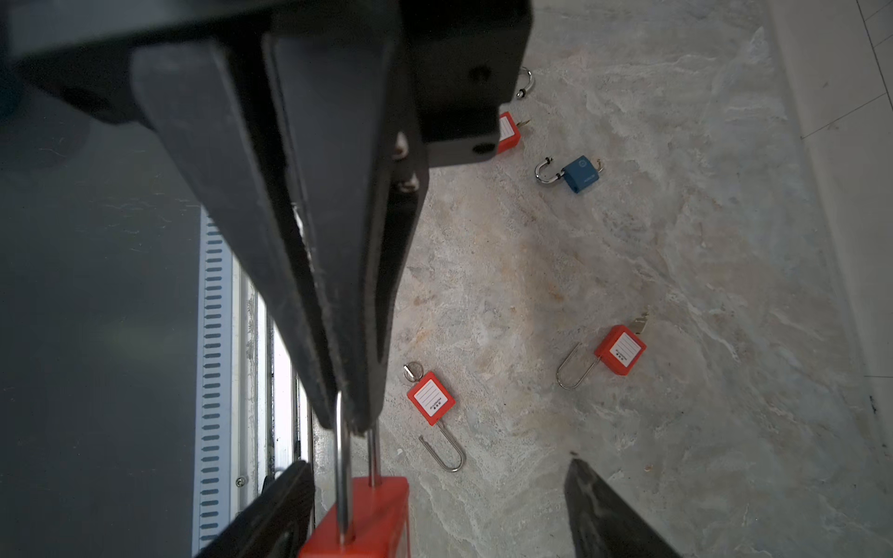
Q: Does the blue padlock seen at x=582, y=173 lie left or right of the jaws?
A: right
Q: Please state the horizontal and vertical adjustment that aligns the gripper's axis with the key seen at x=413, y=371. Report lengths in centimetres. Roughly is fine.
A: 2 cm to the left, 16 cm down
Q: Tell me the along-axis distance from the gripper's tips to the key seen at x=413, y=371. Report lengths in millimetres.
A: 249 mm
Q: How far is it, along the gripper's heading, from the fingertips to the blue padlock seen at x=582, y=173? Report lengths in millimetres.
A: 384 mm
